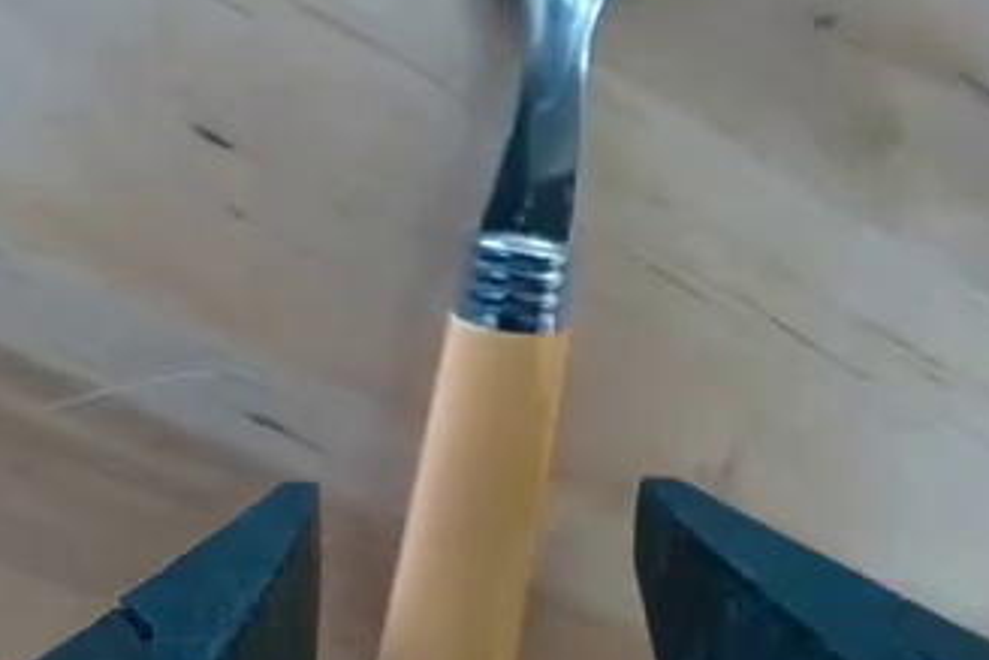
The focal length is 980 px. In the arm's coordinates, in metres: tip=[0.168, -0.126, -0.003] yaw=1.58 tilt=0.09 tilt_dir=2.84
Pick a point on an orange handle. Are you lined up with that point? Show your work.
Orange handle: at (456, 592)
Going straight down, the gripper lands at: (489, 512)
Gap right in the picture ≈ -0.003 m
Gap up in the picture ≈ -0.010 m
Picture right, in the arm's axes = (cos(yaw), sin(yaw)) = (cos(1.58), sin(1.58)) = (-0.009, 1.000)
Picture up, in the arm's axes = (-sin(yaw), cos(yaw)) = (-1.000, -0.009)
Move = gap right × picture right + gap up × picture up = -0.003 × (-0.009, 1.000) + (-0.010) × (-1.000, -0.009) = (0.010, -0.003) m
Target = tip + move = (0.168, -0.126) + (0.010, -0.003) = (0.178, -0.129) m
Distance to move = √(0.010² + (-0.003)²) = 0.010 m
Lined up (within 0.02 m)? 0.010 < 0.02, so yes
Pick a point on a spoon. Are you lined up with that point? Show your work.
Spoon: at (502, 260)
Going straight down, the gripper lands at: (489, 512)
Gap right in the picture ≈ 0.001 m
Gap up in the picture ≈ 0.028 m
Picture right, in the arm's axes = (cos(yaw), sin(yaw)) = (cos(1.58), sin(1.58)) = (-0.009, 1.000)
Picture up, in the arm's axes = (-sin(yaw), cos(yaw)) = (-1.000, -0.009)
Move = gap right × picture right + gap up × picture up = 0.001 × (-0.009, 1.000) + 0.028 × (-1.000, -0.009) = (-0.028, 0.001) m
Target = tip + move = (0.168, -0.126) + (-0.028, 0.001) = (0.140, -0.125) m
Distance to move = √((-0.028)² + 0.001²) = 0.028 m
Lined up (within 0.02 m)? 0.028 ≥ 0.02, so no
